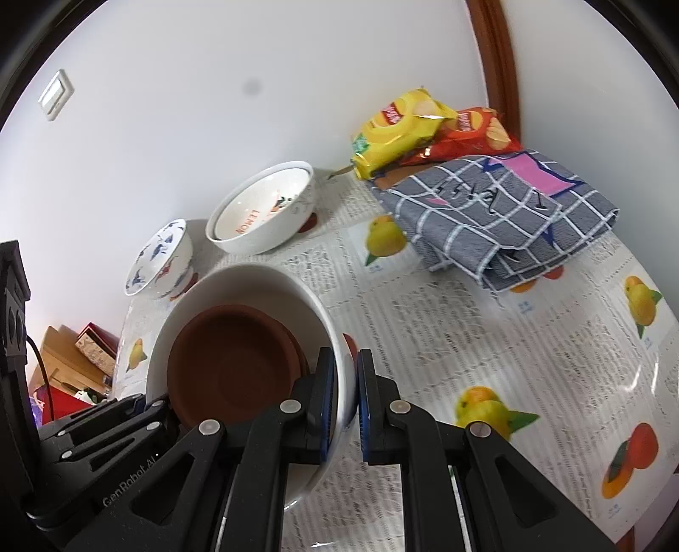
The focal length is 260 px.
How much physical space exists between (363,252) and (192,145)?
369 millimetres

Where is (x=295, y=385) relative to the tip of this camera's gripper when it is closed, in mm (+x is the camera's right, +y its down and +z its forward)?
(-19, -2, -41)

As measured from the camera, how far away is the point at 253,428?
63 millimetres

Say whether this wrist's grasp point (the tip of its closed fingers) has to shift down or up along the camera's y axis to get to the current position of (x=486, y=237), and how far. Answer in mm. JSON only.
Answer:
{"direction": "up", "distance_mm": 81}

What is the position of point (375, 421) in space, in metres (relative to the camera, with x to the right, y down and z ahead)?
(0.009, 0.039, 0.070)

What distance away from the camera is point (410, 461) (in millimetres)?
53

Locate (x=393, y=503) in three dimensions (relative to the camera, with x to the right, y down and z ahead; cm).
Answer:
(3.9, 17.0, 15.4)

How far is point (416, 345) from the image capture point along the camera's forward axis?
23.1 centimetres

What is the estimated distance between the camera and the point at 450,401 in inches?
7.51

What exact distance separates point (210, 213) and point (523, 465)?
566 mm

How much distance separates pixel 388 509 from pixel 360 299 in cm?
20.9

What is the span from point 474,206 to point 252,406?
28.9cm

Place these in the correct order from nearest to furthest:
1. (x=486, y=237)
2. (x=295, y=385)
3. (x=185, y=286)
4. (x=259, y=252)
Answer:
(x=295, y=385)
(x=486, y=237)
(x=259, y=252)
(x=185, y=286)

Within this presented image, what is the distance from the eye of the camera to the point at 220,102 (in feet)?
1.058

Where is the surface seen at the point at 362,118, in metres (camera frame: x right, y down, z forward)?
(0.032, -0.316, 0.410)

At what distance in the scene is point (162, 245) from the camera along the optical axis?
0.450m

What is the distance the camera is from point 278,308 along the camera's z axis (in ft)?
0.421

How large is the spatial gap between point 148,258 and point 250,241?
0.307 m

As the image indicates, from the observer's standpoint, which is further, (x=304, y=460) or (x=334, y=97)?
(x=334, y=97)

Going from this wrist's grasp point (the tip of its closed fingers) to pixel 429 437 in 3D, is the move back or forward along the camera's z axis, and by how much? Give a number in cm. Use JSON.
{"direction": "back", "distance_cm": 7.0}

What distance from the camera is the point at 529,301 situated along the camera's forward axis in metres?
0.210

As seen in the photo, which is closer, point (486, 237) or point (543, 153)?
point (486, 237)

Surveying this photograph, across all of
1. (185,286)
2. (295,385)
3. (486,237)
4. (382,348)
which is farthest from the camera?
(185,286)

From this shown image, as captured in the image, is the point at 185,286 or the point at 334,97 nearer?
the point at 334,97

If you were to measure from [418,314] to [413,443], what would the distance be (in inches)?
7.77

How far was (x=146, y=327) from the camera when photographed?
0.402 m

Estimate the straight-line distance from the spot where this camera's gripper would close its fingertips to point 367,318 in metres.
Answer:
0.136
